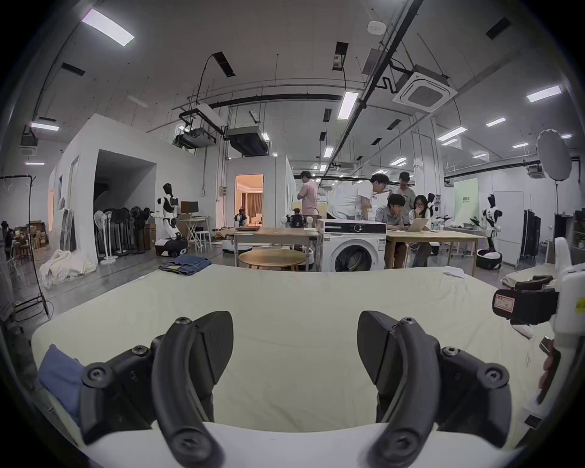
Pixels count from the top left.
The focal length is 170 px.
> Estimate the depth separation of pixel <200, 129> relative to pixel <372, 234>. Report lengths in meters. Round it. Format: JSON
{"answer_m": 2.8}
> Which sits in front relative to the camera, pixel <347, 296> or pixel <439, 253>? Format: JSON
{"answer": "pixel <347, 296>"}
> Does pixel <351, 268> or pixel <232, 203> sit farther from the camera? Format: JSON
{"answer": "pixel <232, 203>"}
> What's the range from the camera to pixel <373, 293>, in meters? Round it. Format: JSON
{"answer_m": 0.7}
